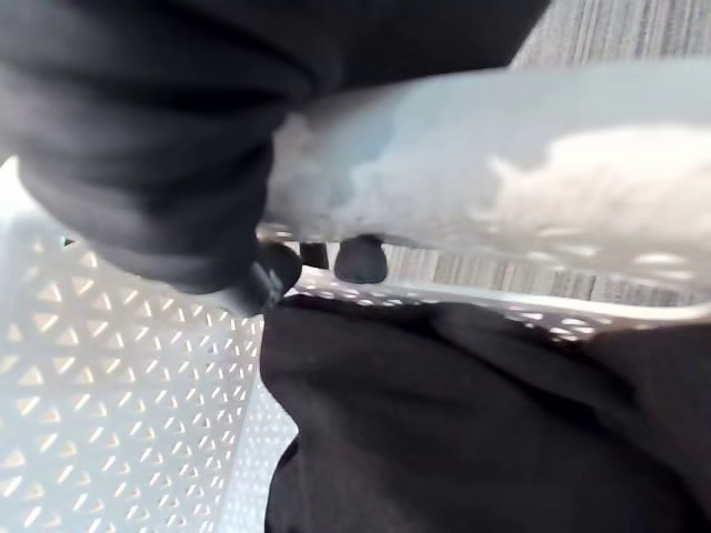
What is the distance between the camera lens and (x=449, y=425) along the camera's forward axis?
129 mm

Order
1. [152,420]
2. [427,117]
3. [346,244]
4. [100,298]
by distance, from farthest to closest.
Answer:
[152,420] → [100,298] → [346,244] → [427,117]

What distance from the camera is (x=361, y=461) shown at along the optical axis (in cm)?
12.6

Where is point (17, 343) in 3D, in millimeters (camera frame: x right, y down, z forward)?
(-109, 21, 110)

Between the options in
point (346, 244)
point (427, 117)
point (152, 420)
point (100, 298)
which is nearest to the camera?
point (427, 117)

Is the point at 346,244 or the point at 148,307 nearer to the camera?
the point at 346,244

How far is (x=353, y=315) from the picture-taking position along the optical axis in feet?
0.54

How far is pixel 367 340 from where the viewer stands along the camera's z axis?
6.04 inches

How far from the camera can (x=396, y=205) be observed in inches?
3.08

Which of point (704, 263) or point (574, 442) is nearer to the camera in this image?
point (704, 263)

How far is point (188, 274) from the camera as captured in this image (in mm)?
62

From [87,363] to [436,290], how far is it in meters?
0.14

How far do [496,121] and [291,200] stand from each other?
5.0cm

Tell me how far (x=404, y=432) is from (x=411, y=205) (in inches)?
3.70

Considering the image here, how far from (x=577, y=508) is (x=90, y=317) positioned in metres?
0.18

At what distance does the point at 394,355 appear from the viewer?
14.7 centimetres

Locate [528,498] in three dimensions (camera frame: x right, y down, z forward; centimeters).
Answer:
(6.1, 7.3, 11.1)

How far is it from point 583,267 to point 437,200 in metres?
0.04

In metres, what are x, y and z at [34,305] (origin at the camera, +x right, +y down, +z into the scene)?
(-0.104, 0.009, 0.111)

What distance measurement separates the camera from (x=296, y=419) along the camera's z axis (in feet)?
0.50

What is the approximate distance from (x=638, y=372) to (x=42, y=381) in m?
0.21

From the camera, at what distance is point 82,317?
0.12 m
